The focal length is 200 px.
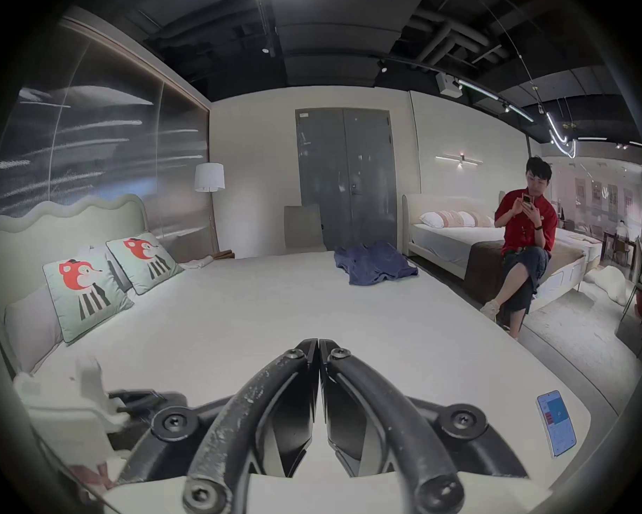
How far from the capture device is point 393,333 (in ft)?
1.507

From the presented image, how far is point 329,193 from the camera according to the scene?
2.773 meters

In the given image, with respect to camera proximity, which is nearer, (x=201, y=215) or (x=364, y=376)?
(x=364, y=376)

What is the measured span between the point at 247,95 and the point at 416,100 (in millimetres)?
2734

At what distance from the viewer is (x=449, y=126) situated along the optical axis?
2.486m

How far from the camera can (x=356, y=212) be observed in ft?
9.404

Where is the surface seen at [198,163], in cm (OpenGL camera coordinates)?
(-171.5, 132.3, -225.1)

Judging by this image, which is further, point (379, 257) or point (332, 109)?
point (332, 109)

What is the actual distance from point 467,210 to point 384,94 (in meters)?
2.297

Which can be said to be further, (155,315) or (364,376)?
(155,315)

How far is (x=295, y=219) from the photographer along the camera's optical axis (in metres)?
1.940

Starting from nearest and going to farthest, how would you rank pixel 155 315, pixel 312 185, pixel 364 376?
pixel 364 376
pixel 155 315
pixel 312 185

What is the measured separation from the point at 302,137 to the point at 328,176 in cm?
69.9

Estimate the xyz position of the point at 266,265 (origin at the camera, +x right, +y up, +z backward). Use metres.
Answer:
(-0.317, -0.050, -1.125)

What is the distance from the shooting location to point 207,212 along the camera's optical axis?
2.512 m

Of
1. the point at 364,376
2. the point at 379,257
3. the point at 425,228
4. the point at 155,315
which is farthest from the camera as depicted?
the point at 425,228

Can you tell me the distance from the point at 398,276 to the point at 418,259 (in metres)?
2.107

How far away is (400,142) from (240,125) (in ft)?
8.065

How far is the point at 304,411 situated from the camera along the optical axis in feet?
0.255

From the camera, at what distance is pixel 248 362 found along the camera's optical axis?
389 millimetres

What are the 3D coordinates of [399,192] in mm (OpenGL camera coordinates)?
(1203, 992, -2807)

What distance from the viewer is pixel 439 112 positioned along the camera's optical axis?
2.420m

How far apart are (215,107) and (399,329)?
368.1cm
